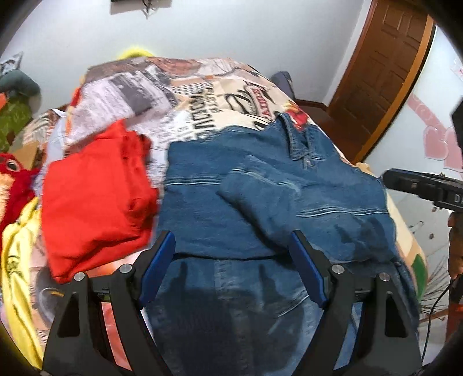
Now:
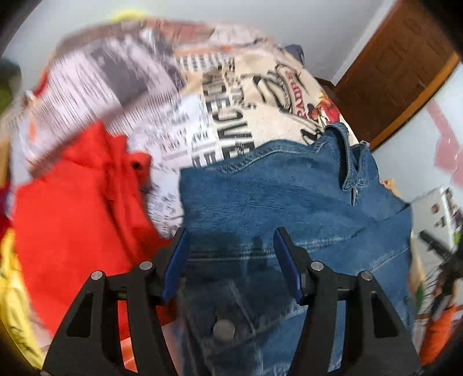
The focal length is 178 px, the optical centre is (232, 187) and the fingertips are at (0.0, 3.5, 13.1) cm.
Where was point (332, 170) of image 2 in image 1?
[278, 143]
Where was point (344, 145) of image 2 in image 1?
[285, 125]
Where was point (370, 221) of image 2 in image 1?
[327, 184]
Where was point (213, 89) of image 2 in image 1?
[197, 105]
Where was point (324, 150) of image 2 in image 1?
[269, 129]
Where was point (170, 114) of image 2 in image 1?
[167, 122]
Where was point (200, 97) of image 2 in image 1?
[188, 111]
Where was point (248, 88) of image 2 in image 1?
[220, 102]
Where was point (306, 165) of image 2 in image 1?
[252, 138]
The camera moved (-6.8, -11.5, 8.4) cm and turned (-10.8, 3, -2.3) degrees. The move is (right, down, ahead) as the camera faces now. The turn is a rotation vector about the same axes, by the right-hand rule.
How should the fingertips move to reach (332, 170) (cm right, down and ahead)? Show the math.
Match in image 1: (278, 143)
Lens distortion: large, but it mostly cancels out here
With the camera's turn undone = (278, 143) rotated by (10.8, -3, 2.3) degrees = (273, 108)
Shift in y = 108 - 170 = -62 px
Pixels from centre = 108 - 187 = -79 px
Depth = (focal length * move down - pixels from centre * move ahead) / shift = (178 * (-11.5) - (-79) * 8.4) / (-62) = (-2047 - (-663.6)) / (-62) = -1383.4 / (-62) = 22.3 cm
Right of the camera ~ 14.0 cm
Down from the camera ~ -2.4 cm
Offset = (right, down, depth) - fingertips = (14.0, -2.4, 22.3) - (0.0, 3.5, 13.1) = (14.0, -5.9, 9.2) cm
Would the fingertips close on that exact spot? no
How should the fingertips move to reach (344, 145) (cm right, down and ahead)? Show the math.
Match in image 1: (285, 125)
Lens distortion: too large to triangulate
Depth by eye ~ 22.7 cm
Right of the camera ~ 17.1 cm
Down from the camera ~ -6.4 cm
Offset = (right, down, depth) - fingertips = (17.1, -6.4, 22.7) - (0.0, 3.5, 13.1) = (17.1, -9.9, 9.6) cm
Would the fingertips close on that exact spot? no
